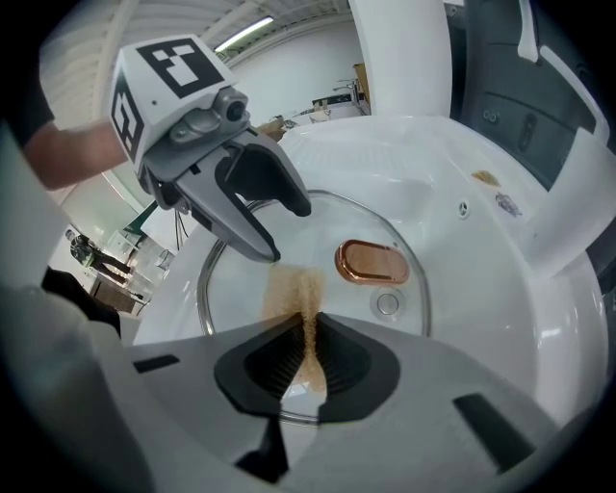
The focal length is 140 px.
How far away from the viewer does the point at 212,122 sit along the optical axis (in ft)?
0.248

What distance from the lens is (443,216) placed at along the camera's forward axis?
18.7cm

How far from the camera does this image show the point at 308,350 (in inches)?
3.85

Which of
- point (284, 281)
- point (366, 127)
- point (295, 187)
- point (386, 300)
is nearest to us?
point (284, 281)

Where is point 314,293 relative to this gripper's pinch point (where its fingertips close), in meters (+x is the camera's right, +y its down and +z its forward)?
(0.010, -0.012, 0.005)

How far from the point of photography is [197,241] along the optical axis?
0.509ft

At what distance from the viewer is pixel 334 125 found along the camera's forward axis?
0.368 metres

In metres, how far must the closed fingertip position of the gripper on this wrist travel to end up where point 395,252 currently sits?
0.100

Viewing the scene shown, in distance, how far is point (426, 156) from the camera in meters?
0.230

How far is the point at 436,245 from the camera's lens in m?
0.201

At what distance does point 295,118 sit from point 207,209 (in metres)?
0.881

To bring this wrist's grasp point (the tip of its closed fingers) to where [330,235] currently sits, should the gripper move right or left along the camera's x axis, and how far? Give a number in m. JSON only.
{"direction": "right", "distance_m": 0.048}

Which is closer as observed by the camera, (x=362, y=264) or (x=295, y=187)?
(x=362, y=264)

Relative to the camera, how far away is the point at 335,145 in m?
0.344

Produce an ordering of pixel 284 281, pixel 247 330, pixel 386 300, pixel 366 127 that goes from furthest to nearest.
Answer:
pixel 366 127, pixel 386 300, pixel 284 281, pixel 247 330

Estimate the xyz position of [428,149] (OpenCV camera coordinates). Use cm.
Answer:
(25.1, -19.5, 22.4)

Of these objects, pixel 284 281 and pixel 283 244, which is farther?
pixel 283 244

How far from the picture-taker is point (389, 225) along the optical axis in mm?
282

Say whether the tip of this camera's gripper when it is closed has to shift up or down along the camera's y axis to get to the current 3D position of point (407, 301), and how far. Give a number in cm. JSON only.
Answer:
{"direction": "down", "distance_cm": 5.2}

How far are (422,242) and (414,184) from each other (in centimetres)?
11.3

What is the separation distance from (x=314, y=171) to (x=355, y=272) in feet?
0.775

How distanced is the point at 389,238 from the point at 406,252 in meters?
0.047

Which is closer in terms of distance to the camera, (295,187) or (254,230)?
(254,230)

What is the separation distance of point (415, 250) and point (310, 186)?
245 mm

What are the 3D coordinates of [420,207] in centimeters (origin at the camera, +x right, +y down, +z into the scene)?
(22.0, -6.8, 24.7)

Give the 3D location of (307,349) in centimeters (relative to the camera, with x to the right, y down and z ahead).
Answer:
(-0.2, 8.5, 9.8)

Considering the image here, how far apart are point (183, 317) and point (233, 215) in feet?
0.440
